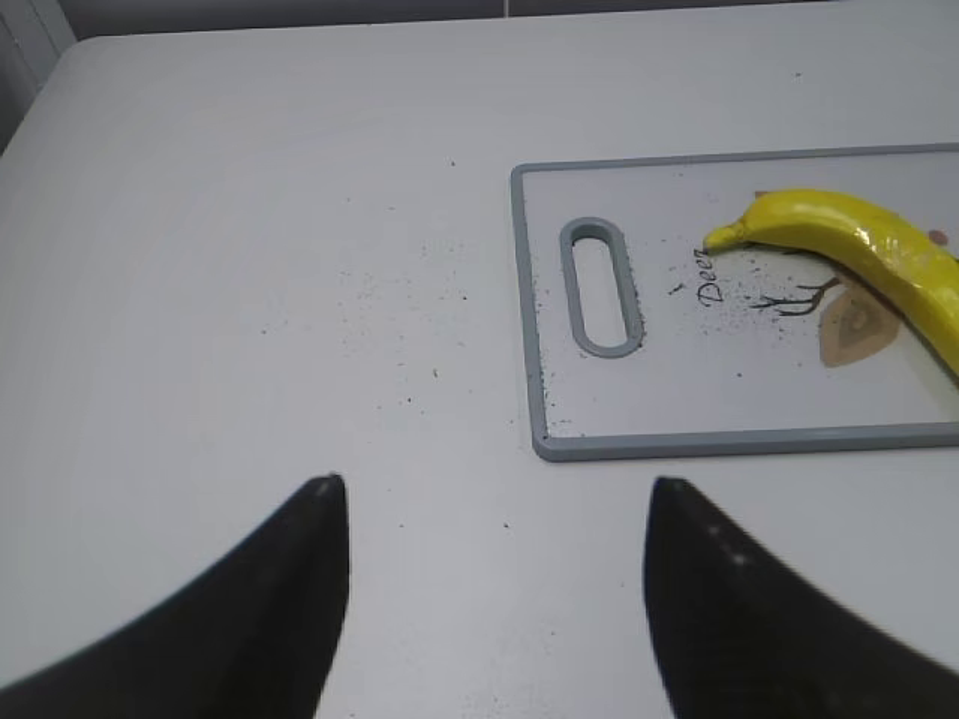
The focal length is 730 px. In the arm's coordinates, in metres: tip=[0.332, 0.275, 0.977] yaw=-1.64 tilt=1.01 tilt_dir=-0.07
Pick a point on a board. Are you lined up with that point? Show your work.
Board: at (675, 375)
Where the gripper would land, going straight down: below the picture
Offset right in the picture ≈ 0.100 m
Offset up in the picture ≈ 0.176 m
Picture right, in the arm's axes = (cos(yaw), sin(yaw)) = (cos(-1.64), sin(-1.64)) = (-0.069, -0.998)
Picture up, in the arm's axes = (-sin(yaw), cos(yaw)) = (0.998, -0.069)
Move = offset right × picture right + offset up × picture up = 0.100 × (-0.069, -0.998) + 0.176 × (0.998, -0.069) = (0.169, -0.112) m
Goal = tip + move = (0.332, 0.275) + (0.169, -0.112) = (0.501, 0.163) m
Distance to move = √(0.169² + (-0.112)²) = 0.203 m
Lined up (within 0.02 m)? 0.203 ≥ 0.02, so no
